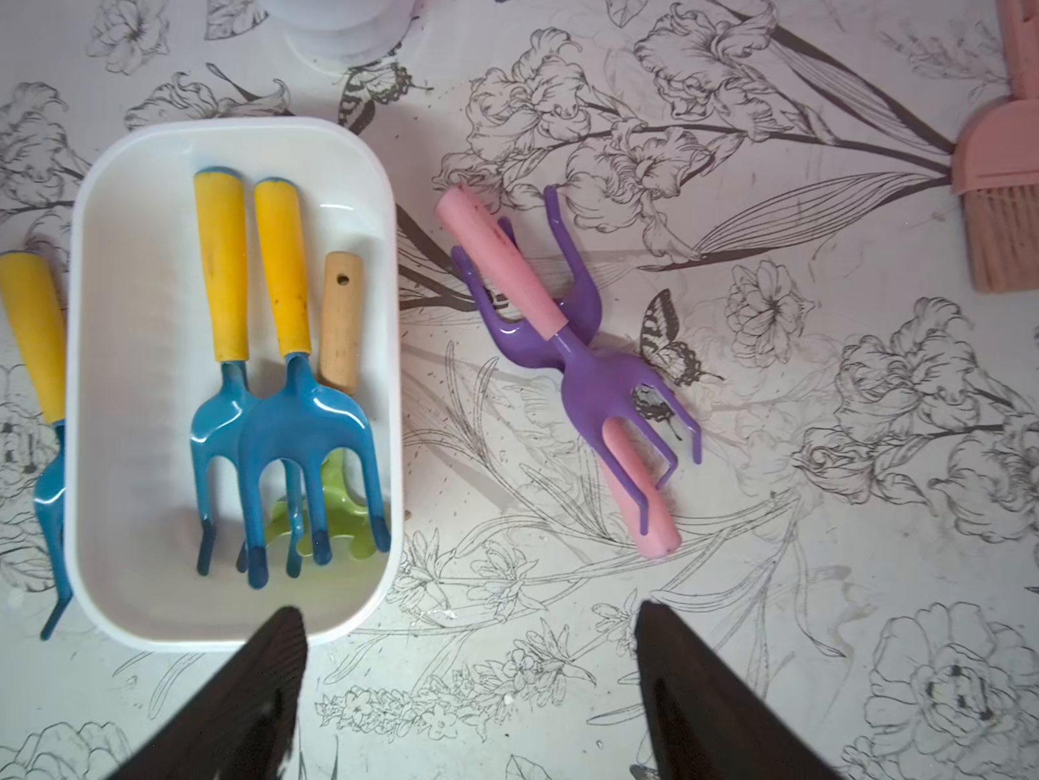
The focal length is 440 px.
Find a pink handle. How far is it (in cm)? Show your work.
Location: (462, 212)
Endpoints: (445, 192), (557, 331)
Apparent span = sqrt((557 - 445)^2 + (331 - 192)^2) = 179 px
Actual span: about 9.8 cm
Depth = focal length * actual span / apparent span = 440 * 9.8 / 179 = 24.1 cm
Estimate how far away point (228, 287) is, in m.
0.251
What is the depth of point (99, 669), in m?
0.271
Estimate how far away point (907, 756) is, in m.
0.265
